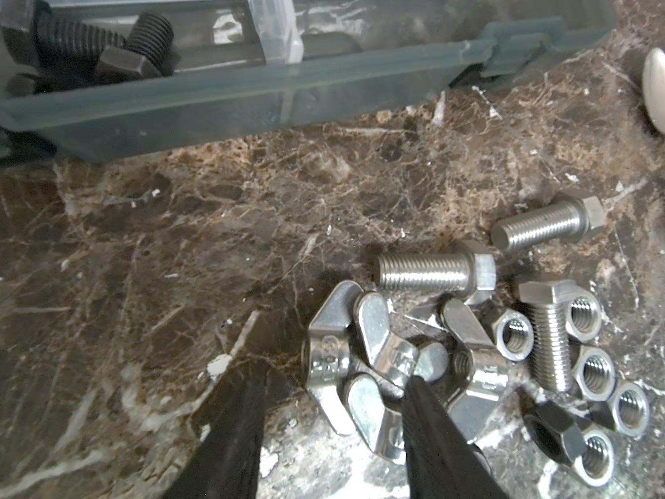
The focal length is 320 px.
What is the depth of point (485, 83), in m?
0.169
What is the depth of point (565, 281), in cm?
14.4
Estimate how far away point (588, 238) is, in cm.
16.1
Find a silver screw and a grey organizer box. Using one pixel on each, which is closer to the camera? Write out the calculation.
Silver screw: pixel (573, 219), depth ≈ 15.7 cm
Grey organizer box: pixel (346, 73), depth ≈ 10.5 cm
Comparison: 10.5 < 15.7
Closer: grey organizer box
